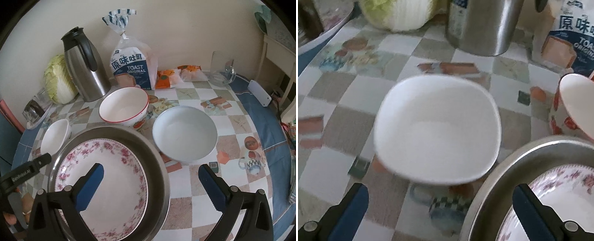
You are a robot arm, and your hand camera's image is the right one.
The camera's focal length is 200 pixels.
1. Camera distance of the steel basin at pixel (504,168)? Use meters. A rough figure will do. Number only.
0.15
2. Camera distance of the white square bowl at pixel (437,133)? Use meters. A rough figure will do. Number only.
0.24
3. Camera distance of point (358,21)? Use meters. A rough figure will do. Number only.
0.37
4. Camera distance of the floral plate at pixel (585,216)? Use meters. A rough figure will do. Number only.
0.16
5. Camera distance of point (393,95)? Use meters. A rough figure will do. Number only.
0.19
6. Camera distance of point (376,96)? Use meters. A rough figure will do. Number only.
0.26
